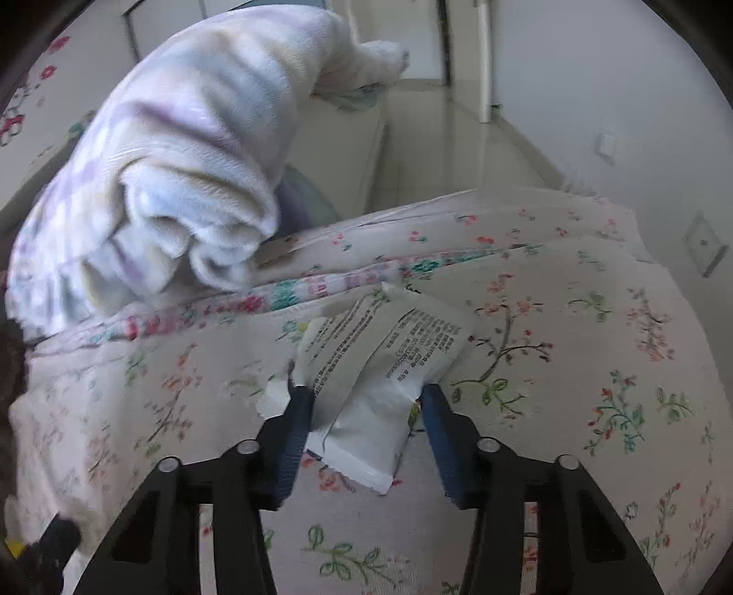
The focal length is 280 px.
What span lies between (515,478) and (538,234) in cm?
18.3

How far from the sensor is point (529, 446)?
0.336 feet

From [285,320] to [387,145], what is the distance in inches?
54.02

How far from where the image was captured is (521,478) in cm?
6.0

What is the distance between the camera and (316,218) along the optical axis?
0.702 feet

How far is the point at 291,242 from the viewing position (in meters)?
0.19

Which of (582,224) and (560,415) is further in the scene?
(582,224)

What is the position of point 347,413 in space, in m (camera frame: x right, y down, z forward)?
(-0.008, 0.037, 0.108)

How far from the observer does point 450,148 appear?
1.14 m

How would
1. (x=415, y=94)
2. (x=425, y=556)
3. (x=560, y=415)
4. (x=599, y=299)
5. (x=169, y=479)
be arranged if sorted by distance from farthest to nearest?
(x=415, y=94)
(x=599, y=299)
(x=560, y=415)
(x=425, y=556)
(x=169, y=479)

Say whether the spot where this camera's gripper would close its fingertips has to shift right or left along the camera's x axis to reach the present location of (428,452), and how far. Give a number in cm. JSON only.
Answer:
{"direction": "right", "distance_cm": 2.4}

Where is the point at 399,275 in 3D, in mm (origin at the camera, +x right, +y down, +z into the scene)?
(19, -28, 170)

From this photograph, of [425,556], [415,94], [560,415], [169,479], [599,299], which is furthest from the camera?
[415,94]

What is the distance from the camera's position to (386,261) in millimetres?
180

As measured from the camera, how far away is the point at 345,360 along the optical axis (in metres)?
0.12

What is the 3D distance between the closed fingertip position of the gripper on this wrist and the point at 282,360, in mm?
52

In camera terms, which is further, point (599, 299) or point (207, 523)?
point (599, 299)

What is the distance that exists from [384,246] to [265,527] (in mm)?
180

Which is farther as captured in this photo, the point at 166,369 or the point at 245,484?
the point at 166,369

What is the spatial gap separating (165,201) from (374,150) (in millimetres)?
953

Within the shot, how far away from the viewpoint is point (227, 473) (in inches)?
2.45

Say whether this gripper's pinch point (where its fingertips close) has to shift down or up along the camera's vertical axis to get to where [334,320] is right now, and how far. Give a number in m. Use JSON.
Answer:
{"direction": "up", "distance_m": 0.037}

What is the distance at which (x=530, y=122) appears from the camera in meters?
0.84

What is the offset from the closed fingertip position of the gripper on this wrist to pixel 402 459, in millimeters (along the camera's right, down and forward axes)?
(13, 22, -20)

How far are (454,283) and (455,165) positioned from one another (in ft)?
3.71

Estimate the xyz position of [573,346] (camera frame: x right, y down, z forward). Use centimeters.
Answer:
(11.3, 1.3, 12.5)

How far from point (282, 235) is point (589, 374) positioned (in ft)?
0.72
